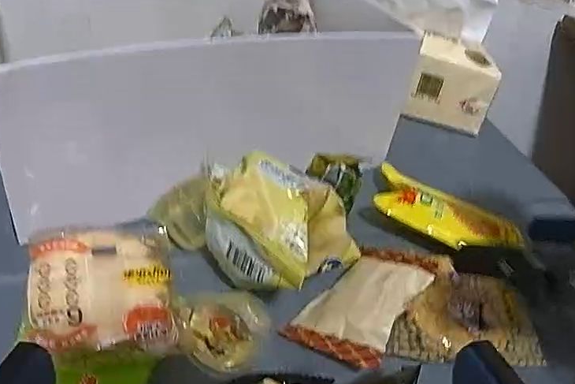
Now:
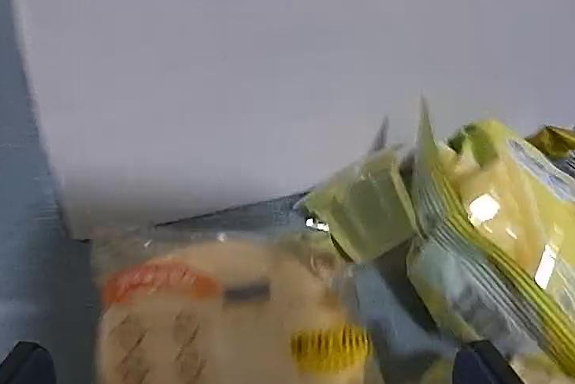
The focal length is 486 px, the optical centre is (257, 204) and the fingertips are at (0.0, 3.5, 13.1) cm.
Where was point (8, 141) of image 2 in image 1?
out of view
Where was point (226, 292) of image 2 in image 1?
[93, 251]
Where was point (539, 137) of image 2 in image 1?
[314, 160]
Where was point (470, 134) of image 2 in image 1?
[241, 162]
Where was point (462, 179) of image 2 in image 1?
[231, 185]
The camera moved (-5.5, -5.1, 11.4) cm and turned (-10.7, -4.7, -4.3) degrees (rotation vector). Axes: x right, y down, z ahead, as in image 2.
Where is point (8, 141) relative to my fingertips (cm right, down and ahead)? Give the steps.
In image 1: out of view, so can't triangulate
Depth ≈ 19.4 cm
Right of the camera ≈ -11.1 cm
Down from the camera ≈ -2.8 cm
Offset = (right, down, depth) - fingertips = (-11.1, -2.8, 19.4) - (0.0, 3.5, 13.1) = (-11.1, -6.3, 6.3) cm
Between the fingers? no
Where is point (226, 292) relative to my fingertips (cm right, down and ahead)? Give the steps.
In image 1: (93, 251)
Lens distortion: small
With the camera's turn undone = (93, 251) rotated by (10.7, 4.7, 4.3) degrees = (137, 149)
Disparity in y = 149 - 292 = -143 px
Pixels from centre = 149 - 204 = -55 px
Depth = (focal length · move down - pixels from centre · move ahead) / disparity = (486 · (-5.1) - (-55) · 11.4) / (-143) = (-2478.6 - (-627)) / (-143) = -1851.6 / (-143) = 12.9 cm
Right of the camera = (x - centre x) · depth / focal length = (226 - 257) · 12.9 / 486 = -0.8 cm
Down from the camera = (y - centre y) · depth / focal length = (292 - 204) · 12.9 / 486 = 2.3 cm
Offset = (right, down, depth) - fingertips = (-0.8, 2.3, 12.9) - (0.0, 3.5, 13.1) = (-0.8, -1.2, -0.2) cm
Between the fingers? maybe
